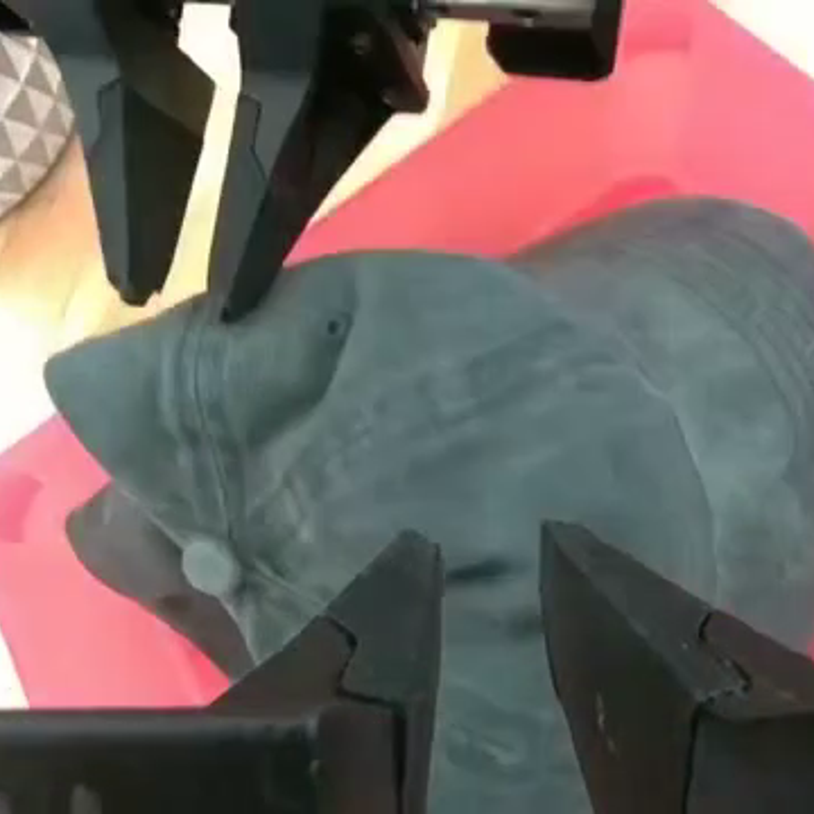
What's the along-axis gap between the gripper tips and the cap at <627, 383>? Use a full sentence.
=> The along-axis distance from the fingertips to the cap at <627, 383> works out to 4.4 cm.
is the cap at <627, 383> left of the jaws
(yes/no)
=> no
